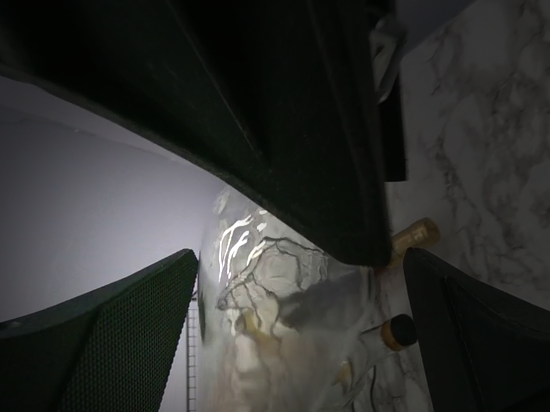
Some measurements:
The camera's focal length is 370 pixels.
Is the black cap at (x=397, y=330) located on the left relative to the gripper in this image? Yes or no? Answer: No.
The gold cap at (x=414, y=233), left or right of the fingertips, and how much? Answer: Estimate: 4.1 inches to the right.
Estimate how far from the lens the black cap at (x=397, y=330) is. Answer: Estimated at 13.1 inches.
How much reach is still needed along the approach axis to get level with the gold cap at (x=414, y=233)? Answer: 5.4 inches or so.
